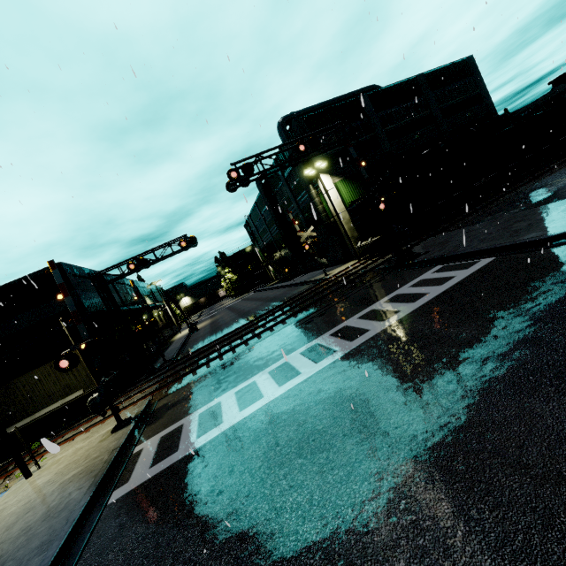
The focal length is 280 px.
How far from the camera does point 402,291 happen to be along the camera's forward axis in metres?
12.2

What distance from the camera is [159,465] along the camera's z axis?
25.4 ft

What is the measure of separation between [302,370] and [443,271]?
763cm

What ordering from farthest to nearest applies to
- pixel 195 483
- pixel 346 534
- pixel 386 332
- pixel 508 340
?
pixel 386 332 > pixel 195 483 > pixel 508 340 > pixel 346 534

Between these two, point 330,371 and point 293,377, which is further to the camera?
point 293,377

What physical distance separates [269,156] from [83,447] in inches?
654

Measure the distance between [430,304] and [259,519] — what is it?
7.81 m

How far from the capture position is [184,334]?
4369 centimetres

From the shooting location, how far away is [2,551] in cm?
683

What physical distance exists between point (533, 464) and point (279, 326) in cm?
1378

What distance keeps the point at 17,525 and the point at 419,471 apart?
35.3ft

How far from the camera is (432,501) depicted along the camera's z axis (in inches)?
137

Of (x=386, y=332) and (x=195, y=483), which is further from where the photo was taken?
(x=386, y=332)

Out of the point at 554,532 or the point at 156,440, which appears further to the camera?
the point at 156,440

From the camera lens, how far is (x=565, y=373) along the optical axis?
4.32 m

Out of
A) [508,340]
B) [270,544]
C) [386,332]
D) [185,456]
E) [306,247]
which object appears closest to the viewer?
[270,544]

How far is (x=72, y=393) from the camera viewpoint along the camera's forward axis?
1772 centimetres

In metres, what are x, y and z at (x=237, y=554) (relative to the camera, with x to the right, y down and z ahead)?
(-0.65, 3.90, 4.06)

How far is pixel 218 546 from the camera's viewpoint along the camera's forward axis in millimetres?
4352

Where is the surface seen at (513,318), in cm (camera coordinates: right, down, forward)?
(517, 80, 635)

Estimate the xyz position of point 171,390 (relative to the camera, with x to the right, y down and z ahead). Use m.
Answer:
(-5.79, 5.56, 14.65)

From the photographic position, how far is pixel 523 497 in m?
3.08

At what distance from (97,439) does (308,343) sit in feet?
32.3
